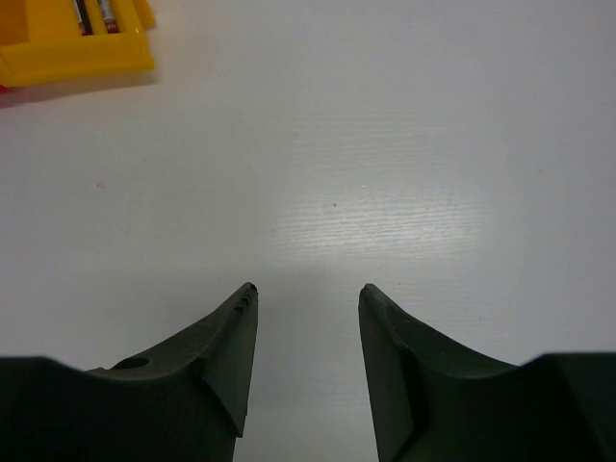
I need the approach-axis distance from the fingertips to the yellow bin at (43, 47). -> ~207 millimetres
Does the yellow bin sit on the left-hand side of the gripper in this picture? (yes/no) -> yes
